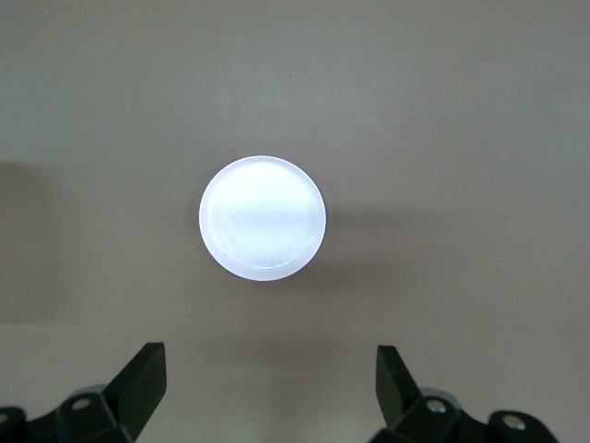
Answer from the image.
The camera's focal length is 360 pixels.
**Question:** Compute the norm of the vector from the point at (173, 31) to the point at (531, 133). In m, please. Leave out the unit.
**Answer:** 0.523

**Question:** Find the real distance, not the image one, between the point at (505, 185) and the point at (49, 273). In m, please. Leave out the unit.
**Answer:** 0.709

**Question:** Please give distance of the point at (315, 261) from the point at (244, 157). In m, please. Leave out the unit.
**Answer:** 0.188

